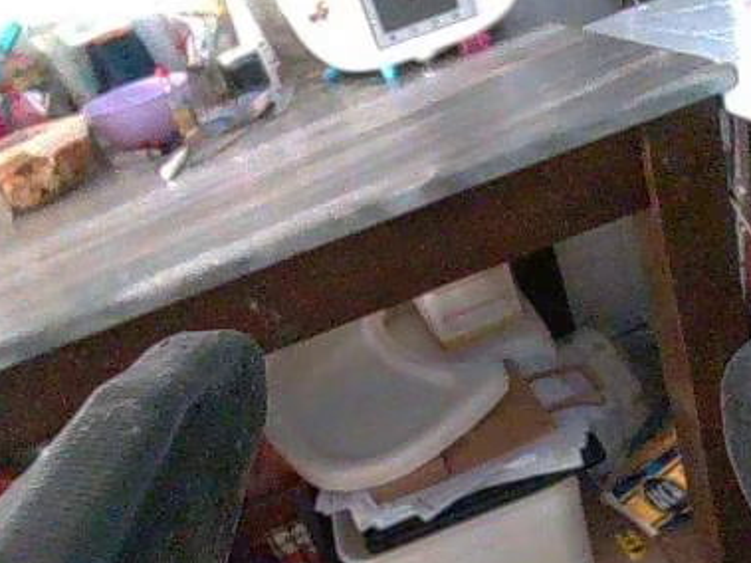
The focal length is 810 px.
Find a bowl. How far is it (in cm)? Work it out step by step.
Location: (129, 117)
Endpoints: (86, 116), (171, 110)
Size in the image = sqrt((171 - 86)**2 + (116 - 110)**2) = 85 px
Physical size ~ 9.9 cm
Distance = focal length * physical size / size in the image = 810 * 9.9 / 85 = 94.3 cm
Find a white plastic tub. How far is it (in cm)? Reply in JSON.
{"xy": [516, 558], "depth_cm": 101.1}
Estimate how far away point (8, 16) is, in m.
1.041
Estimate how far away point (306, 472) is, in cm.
101.7
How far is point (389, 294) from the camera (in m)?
0.598
